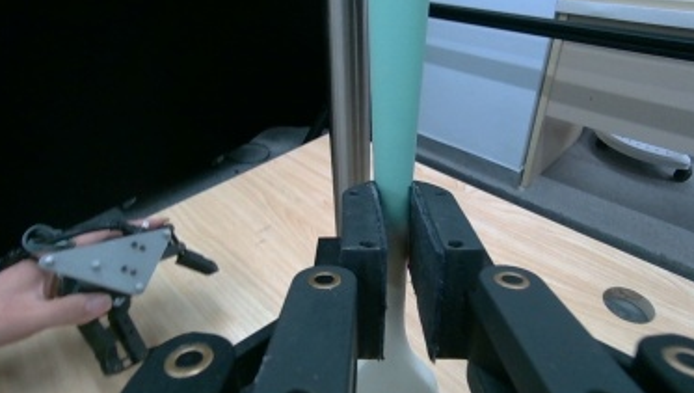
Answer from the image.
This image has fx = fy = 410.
pixel [116, 23] to the handle at pixel [393, 86] dist ... 159.2 cm
camera-nearest of pixel [534, 82] and the handle at pixel [393, 86] ... the handle at pixel [393, 86]
distance between pixel [231, 183] and pixel [335, 176] ... 50.0 cm
farther item, pixel [49, 243] vs pixel [231, 183] ... pixel [231, 183]
distant one of pixel [116, 23], pixel [335, 176] ... pixel [116, 23]
pixel [66, 216] camera depth ... 149.4 cm
